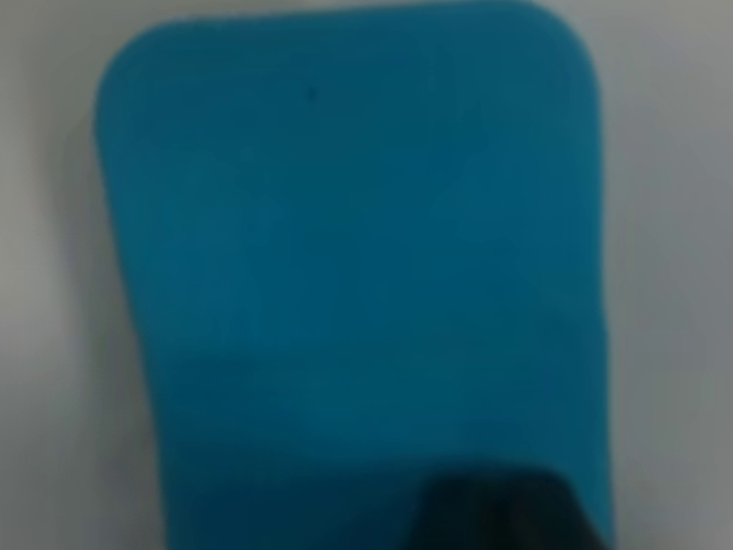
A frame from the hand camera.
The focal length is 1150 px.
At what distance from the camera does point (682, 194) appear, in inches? 4.4
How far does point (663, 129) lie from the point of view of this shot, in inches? 4.4
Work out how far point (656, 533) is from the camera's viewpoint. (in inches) 4.6
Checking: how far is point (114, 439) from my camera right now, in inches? 4.7
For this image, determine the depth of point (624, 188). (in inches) 4.5
